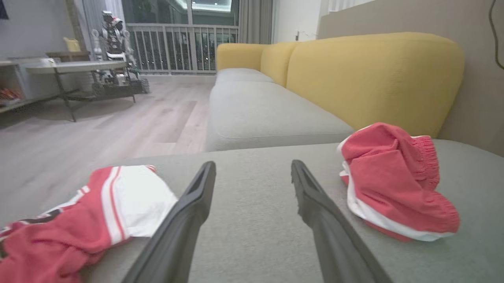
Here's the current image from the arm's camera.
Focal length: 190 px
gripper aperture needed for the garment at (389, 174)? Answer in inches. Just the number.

4.7

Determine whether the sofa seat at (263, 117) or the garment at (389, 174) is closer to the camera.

garment

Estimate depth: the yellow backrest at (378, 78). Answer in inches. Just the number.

26.0

